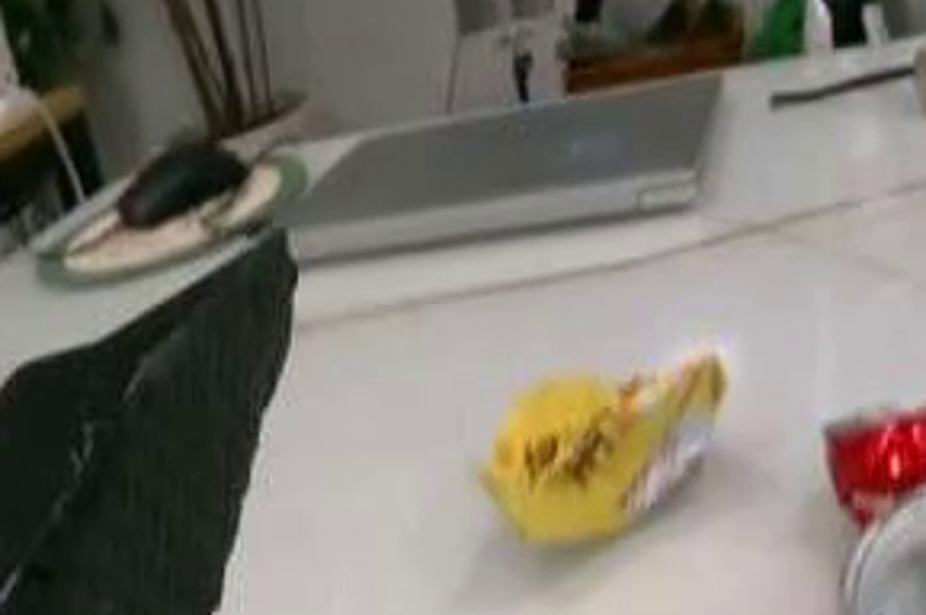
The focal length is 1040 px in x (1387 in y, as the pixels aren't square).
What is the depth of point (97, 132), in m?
2.826
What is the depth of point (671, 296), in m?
0.554
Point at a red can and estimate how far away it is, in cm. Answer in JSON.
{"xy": [882, 459], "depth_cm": 34.1}
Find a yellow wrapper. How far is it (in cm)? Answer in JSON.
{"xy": [591, 453], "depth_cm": 38.1}
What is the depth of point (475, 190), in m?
0.690
